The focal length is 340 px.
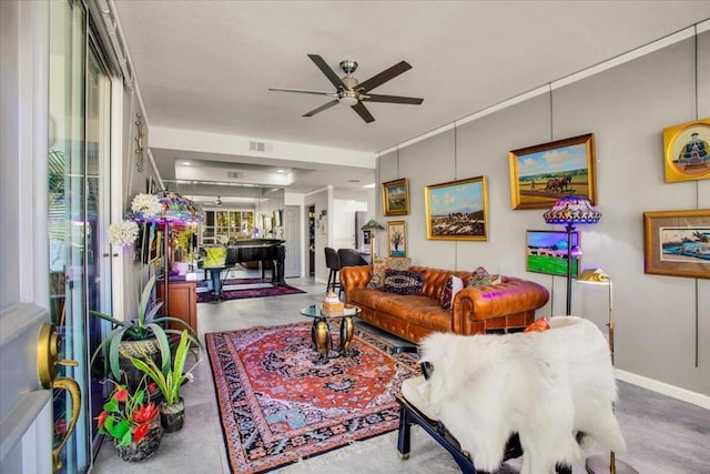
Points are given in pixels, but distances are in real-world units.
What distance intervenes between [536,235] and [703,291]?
4.44 ft

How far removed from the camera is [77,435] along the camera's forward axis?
168 cm

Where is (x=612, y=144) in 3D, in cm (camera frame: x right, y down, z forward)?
(234, -84, 305)

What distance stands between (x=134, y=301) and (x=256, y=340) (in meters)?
1.44

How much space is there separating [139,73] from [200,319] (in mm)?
3411

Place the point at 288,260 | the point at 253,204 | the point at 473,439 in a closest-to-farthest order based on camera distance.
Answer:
1. the point at 473,439
2. the point at 288,260
3. the point at 253,204

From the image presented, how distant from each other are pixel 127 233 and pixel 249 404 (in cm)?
151

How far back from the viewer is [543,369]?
1344mm

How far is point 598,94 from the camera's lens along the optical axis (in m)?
3.14

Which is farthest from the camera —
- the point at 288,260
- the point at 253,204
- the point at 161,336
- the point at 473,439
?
the point at 253,204

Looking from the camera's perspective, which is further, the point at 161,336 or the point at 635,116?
the point at 635,116

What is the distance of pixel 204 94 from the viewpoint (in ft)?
12.3

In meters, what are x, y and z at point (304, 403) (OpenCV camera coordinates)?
(-0.39, 1.27, 2.57)

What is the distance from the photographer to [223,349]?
3754 millimetres

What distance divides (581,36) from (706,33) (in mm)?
832

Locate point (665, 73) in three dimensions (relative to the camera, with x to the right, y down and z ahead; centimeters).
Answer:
(251, -132, 273)

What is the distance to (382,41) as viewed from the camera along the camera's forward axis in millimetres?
2707

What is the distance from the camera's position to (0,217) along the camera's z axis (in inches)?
27.3

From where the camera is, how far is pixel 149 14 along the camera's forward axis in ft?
7.79

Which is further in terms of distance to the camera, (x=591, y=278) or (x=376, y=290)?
(x=376, y=290)

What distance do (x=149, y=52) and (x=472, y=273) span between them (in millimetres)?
4029

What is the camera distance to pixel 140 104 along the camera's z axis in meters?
3.71

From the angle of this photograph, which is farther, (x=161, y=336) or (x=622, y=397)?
(x=622, y=397)
